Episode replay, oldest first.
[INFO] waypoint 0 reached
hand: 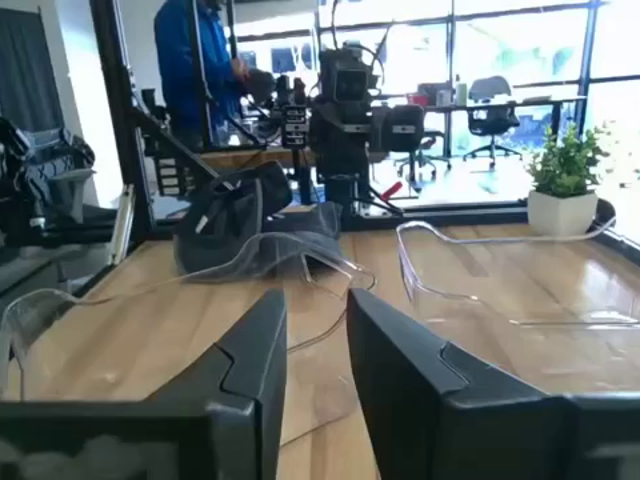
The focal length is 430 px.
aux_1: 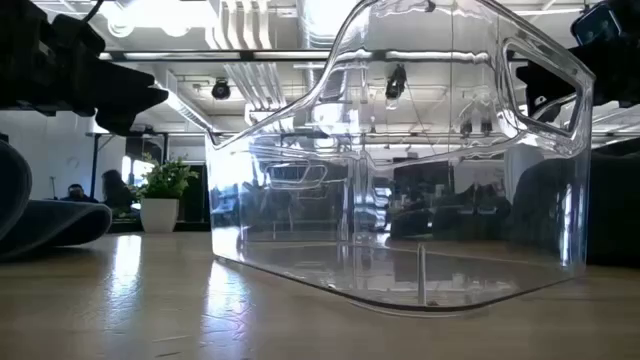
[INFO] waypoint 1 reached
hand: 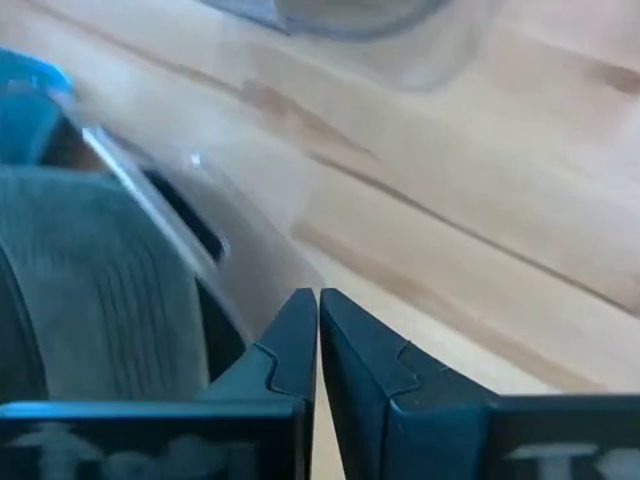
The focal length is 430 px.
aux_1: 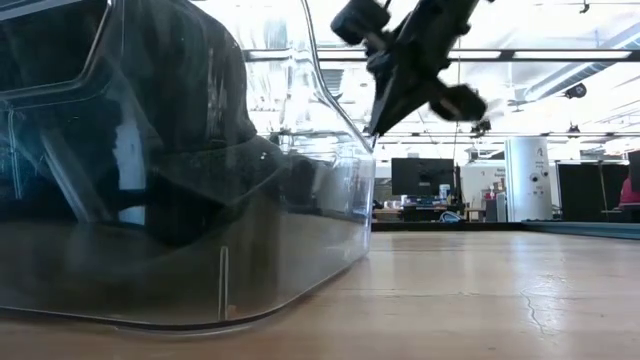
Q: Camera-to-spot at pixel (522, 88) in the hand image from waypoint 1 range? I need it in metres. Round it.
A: 0.2m
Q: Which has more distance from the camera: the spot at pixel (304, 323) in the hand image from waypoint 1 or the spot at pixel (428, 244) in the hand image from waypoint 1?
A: the spot at pixel (428, 244) in the hand image from waypoint 1
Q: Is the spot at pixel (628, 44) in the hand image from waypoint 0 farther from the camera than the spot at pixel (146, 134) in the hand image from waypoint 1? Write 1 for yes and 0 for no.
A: 1
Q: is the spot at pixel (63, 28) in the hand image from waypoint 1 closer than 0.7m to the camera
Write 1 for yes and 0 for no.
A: 1
